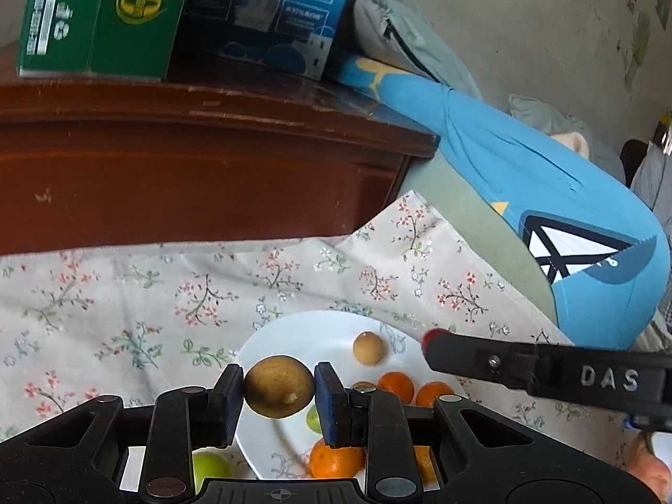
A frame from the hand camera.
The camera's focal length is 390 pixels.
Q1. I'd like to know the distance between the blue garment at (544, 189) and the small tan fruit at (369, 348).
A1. 22.6cm

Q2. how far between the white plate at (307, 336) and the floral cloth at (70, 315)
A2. 19.6cm

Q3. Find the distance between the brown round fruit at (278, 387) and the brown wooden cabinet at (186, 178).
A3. 24.0cm

